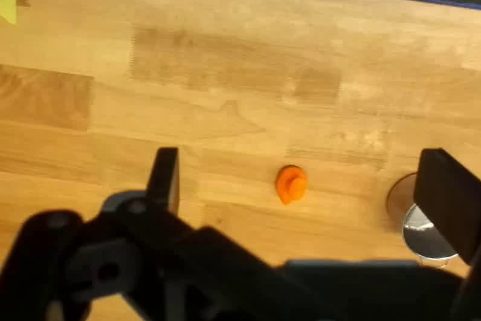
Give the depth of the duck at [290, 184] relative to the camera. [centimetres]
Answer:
about 58.8 centimetres
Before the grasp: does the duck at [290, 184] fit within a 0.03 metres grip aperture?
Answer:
no
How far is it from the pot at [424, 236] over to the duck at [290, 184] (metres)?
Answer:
about 0.199 metres
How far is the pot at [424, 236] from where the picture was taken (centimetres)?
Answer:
about 60.4 centimetres
